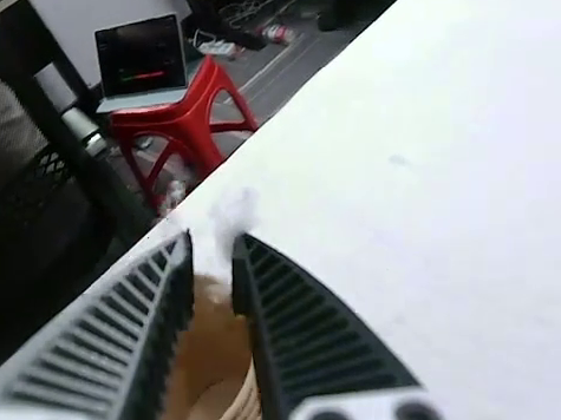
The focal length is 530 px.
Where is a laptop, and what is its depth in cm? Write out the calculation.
Position in the image: (141, 54)
Edges: (132, 23), (144, 106)
Span in pixels = √((144 − 132)² + (106 − 23)²) = 84 px
Real span ≈ 20.8 cm
Depth = focal length × real span / span in pixels = 530 × 20.8 / 84 = 131.2 cm
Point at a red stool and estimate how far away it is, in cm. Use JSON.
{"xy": [182, 124], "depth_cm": 129.9}
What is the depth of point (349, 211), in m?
0.464
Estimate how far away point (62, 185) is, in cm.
82.5
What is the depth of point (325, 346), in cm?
9.2
